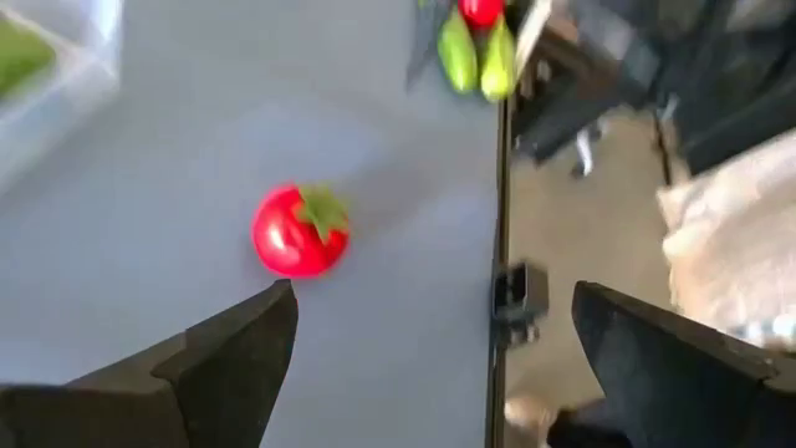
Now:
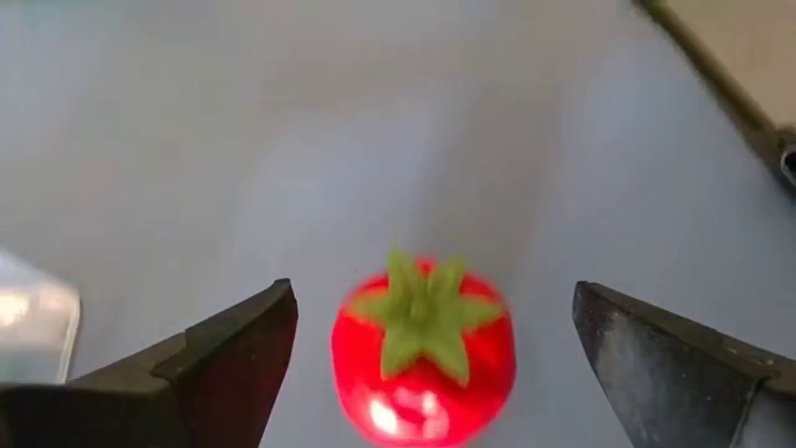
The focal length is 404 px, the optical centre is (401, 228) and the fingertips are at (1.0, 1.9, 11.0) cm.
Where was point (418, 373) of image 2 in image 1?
[305, 228]
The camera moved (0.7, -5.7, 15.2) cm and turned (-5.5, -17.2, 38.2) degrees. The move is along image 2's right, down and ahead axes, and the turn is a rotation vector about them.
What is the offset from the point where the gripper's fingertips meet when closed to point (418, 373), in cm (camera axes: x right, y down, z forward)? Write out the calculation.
In image 1: (305, 228)
Lens distortion: small
Without the rotation = (305, 228) rotated by (5.5, 17.2, -38.2) degrees = (427, 211)
Disparity in y = 211 - 373 = -162 px
Pixels from centre = 211 - 228 = -17 px
Depth = (focal length * move down - pixels from centre * move ahead) / disparity = (404 * (-5.7) - (-17) * 15.2) / (-162) = (-2302.8 - (-258.4)) / (-162) = -2044.4 / (-162) = 12.6 cm
Right of the camera = (x - centre x) * depth / focal length = (418 - 401) * 12.6 / 404 = 0.5 cm
Down from the camera = (y - centre y) * depth / focal length = (373 - 228) * 12.6 / 404 = 4.5 cm
From the fingertips = (right, down, depth) - fingertips = (0.5, 4.5, 12.6) - (1.0, 1.9, 11.0) = (-0.5, 2.6, 1.6) cm
Is that point where the fingertips would close? no
